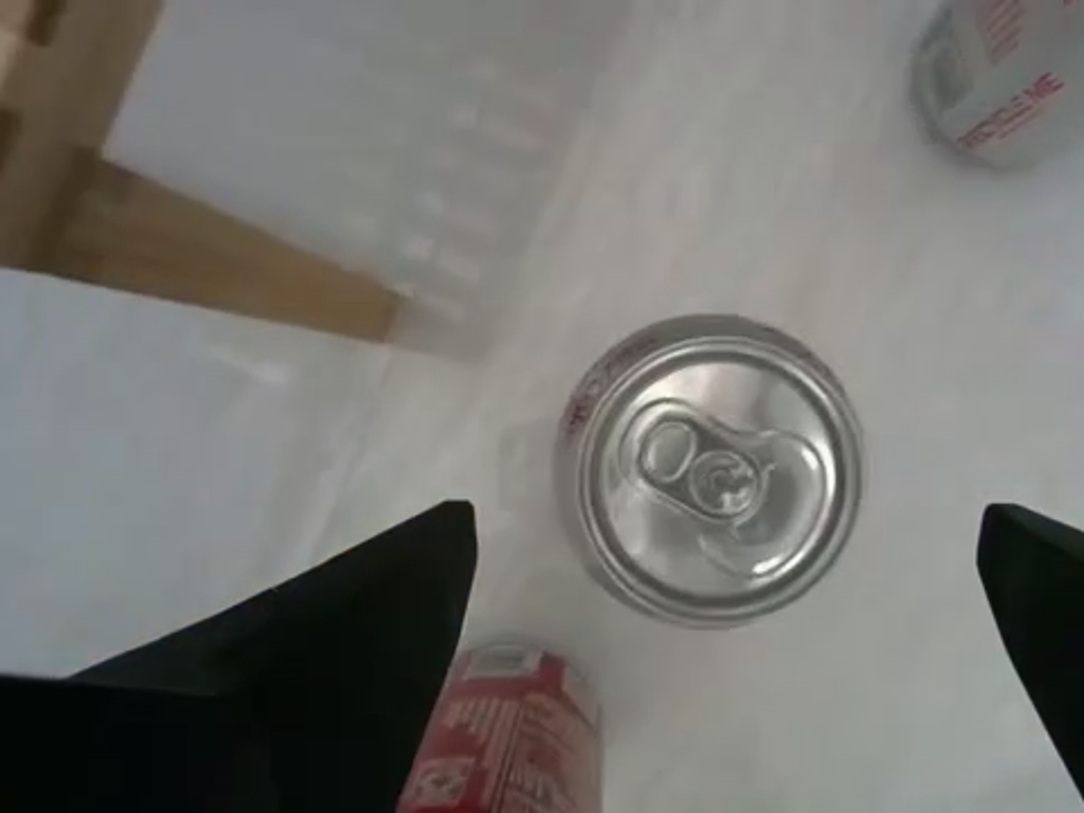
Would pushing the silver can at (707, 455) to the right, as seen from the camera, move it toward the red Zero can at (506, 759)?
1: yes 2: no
2
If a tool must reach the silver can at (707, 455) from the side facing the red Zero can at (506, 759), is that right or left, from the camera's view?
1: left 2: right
1
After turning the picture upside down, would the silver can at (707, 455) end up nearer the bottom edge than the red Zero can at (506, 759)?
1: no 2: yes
2
